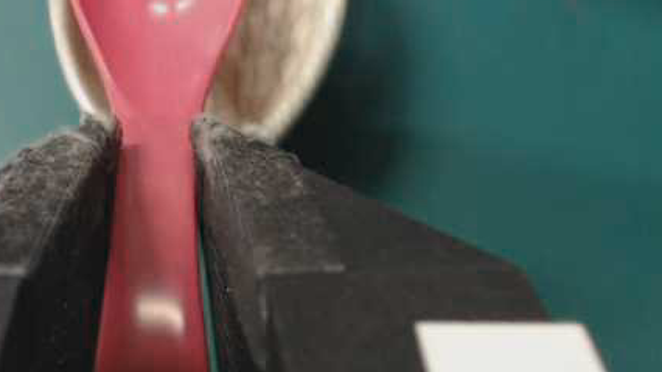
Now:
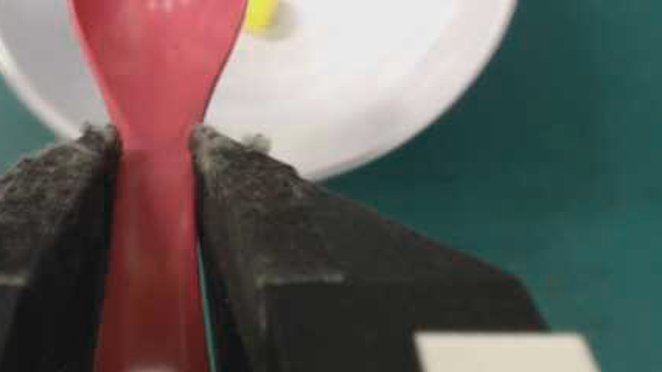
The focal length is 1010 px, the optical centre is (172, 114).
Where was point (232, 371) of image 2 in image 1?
on the gripper
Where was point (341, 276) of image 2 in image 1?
on the gripper
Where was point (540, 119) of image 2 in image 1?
out of view
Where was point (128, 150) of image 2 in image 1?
moved
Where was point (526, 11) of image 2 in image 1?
out of view
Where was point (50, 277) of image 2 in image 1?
on the gripper
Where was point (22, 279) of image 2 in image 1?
on the gripper
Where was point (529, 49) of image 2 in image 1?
out of view
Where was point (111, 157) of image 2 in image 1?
on the gripper
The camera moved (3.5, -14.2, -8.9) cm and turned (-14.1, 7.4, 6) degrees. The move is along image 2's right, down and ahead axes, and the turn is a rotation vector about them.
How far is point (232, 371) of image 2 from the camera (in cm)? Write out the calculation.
Match in image 1: it moves with the camera, so can't triangulate
Depth ≈ 11.2 cm
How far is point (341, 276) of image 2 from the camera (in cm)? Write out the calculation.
Match in image 1: it moves with the camera, so can't triangulate
Depth ≈ 8.7 cm
